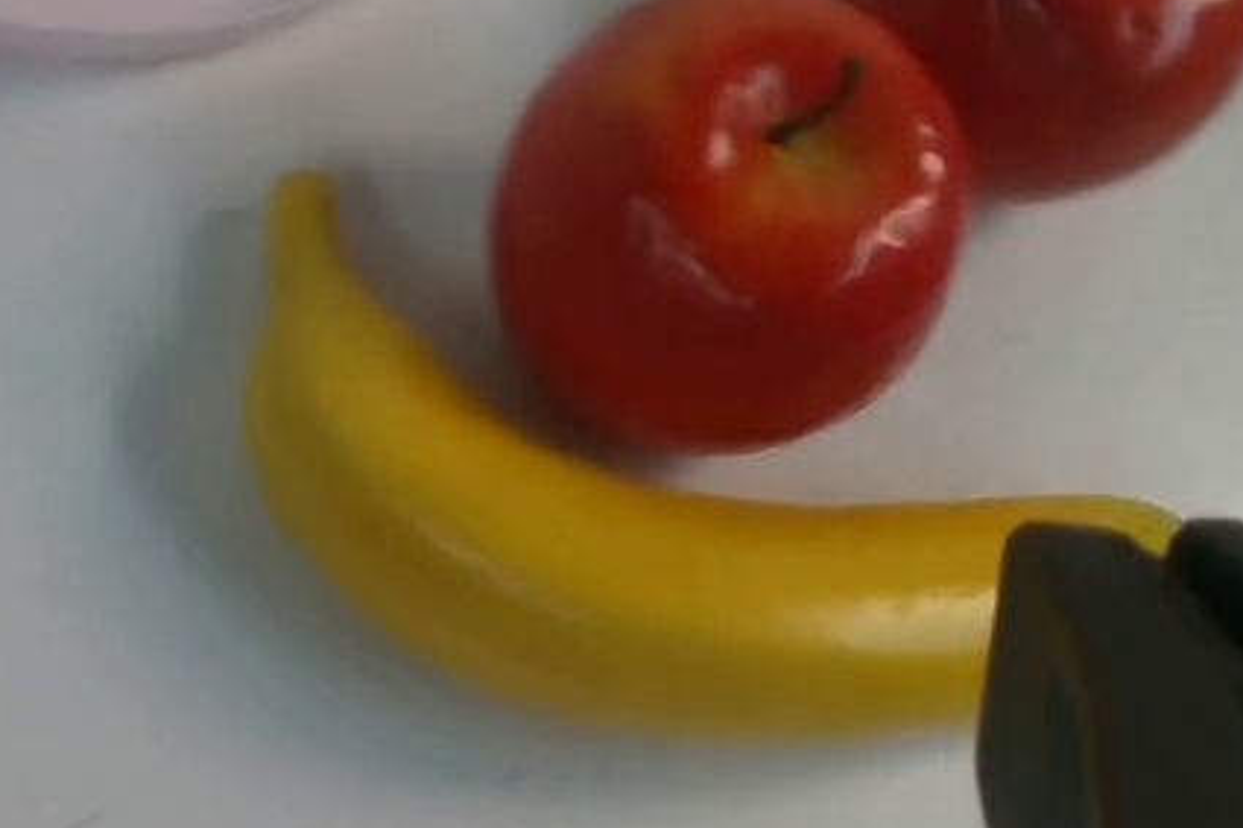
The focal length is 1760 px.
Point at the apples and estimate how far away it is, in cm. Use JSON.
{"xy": [729, 215], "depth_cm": 27.0}
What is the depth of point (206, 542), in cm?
29.5
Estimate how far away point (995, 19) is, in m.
0.32
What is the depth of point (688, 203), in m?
0.27
